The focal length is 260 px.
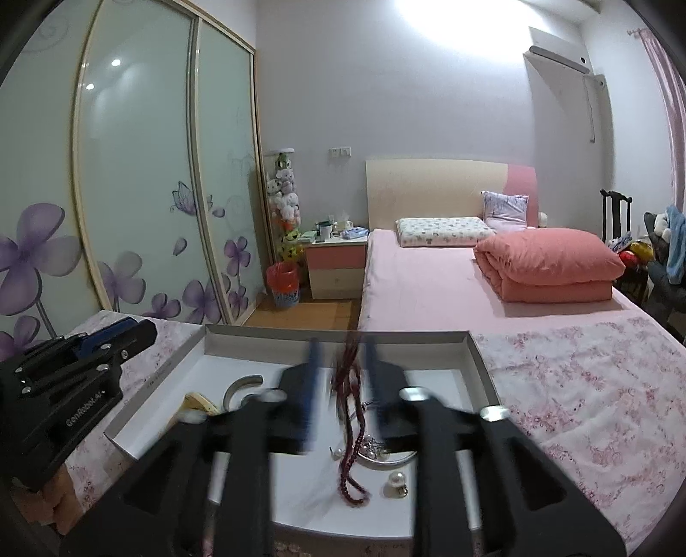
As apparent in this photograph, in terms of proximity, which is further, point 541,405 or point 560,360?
point 560,360

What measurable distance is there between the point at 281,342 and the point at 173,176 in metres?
1.298

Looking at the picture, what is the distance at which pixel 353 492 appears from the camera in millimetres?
141

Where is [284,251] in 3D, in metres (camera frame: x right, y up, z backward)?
(-0.460, 0.213, -2.045)

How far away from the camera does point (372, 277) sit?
4.163ft

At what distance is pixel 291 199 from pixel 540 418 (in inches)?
78.88

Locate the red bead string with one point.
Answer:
[350,432]

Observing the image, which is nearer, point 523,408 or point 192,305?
point 523,408

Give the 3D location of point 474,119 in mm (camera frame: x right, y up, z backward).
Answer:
(1059, 1276, -1654)

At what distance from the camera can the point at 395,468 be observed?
15.6 centimetres

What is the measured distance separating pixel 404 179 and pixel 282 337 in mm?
1868

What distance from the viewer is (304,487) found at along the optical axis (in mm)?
147

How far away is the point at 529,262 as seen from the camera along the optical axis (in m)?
0.833

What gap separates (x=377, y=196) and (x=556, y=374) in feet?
6.234

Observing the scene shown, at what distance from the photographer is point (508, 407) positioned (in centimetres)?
18.9

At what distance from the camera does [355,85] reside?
1.697 m

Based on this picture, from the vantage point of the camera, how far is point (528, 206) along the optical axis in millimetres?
1735

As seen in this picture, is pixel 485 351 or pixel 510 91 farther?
pixel 510 91
